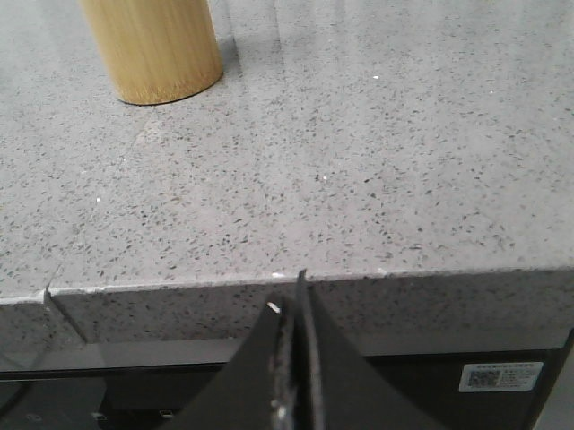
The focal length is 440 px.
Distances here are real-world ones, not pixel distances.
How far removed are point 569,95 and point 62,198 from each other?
27.3 centimetres

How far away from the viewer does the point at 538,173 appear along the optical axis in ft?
0.632

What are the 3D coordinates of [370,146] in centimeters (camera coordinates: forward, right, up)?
(22.7, 4.5, 3.0)

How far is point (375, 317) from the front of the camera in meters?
0.175

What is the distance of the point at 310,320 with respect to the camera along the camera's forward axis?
95 mm

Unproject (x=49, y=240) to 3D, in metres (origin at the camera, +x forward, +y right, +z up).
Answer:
(0.207, -0.109, -0.017)

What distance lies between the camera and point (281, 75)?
0.312 m

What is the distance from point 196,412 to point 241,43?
35.3cm

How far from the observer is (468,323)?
0.173 m

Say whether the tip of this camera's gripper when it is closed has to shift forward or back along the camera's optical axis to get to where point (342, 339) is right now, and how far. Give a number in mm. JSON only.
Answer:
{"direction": "back", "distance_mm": 29}

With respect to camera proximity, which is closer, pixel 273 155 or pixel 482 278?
pixel 482 278

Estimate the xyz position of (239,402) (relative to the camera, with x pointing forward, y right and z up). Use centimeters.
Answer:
(6.7, -0.7, -3.0)

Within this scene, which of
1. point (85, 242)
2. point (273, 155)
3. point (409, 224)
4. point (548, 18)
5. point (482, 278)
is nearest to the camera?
point (482, 278)

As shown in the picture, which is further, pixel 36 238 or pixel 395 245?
pixel 36 238

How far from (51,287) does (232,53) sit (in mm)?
243

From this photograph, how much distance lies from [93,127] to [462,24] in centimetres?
27.5

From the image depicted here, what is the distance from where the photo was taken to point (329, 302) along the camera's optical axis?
0.171 meters

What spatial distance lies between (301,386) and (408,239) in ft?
0.308

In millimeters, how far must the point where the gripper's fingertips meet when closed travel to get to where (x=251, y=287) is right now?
56

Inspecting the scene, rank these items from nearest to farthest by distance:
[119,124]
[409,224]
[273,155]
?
[409,224] → [273,155] → [119,124]

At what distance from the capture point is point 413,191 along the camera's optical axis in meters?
0.196

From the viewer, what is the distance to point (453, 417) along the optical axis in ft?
0.702

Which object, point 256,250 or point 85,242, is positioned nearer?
point 256,250

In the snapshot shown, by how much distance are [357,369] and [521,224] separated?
0.125 m

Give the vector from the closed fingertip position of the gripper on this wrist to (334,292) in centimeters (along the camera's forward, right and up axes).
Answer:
(5.2, 1.6, -0.2)

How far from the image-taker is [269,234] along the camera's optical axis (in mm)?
188

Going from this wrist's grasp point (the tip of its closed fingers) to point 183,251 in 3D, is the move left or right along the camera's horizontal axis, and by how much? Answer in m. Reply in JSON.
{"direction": "left", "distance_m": 0.046}
